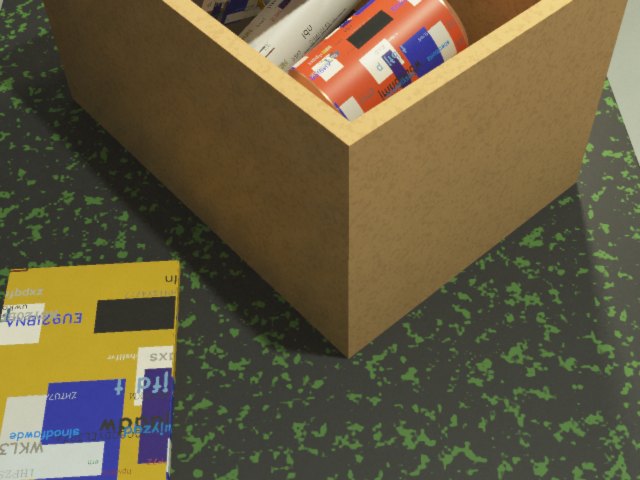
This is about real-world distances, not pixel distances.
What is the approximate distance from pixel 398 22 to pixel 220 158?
158mm

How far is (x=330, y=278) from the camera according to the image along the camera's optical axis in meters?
0.63

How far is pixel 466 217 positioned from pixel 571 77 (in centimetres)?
12.2

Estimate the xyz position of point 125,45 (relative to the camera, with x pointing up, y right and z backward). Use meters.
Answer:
(0.144, -0.144, -0.690)

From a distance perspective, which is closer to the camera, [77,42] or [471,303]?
[471,303]

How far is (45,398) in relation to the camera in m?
0.66

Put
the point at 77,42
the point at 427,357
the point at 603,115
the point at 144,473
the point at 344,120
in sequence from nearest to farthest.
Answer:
the point at 344,120
the point at 144,473
the point at 427,357
the point at 77,42
the point at 603,115

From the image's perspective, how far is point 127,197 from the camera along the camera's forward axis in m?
0.79

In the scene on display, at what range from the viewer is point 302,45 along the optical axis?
0.74 metres

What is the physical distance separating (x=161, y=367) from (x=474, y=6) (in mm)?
374

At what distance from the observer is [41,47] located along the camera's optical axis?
0.91m

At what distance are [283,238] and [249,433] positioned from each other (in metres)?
0.14

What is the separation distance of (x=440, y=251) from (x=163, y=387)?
0.22 metres

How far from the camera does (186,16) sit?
58.6cm

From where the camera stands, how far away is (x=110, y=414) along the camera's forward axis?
648 millimetres

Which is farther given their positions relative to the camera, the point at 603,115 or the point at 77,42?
the point at 603,115

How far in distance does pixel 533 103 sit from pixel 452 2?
0.547 ft

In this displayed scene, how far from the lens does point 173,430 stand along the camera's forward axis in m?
0.65

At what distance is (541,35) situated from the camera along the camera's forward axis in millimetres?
588

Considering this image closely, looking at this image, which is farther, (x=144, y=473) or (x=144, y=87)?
(x=144, y=87)

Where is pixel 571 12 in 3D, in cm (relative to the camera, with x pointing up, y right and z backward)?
(14.5, 16.1, -59.7)

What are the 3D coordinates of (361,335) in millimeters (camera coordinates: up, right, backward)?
(-69, 30, -673)

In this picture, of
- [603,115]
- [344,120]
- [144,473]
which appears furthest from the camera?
[603,115]
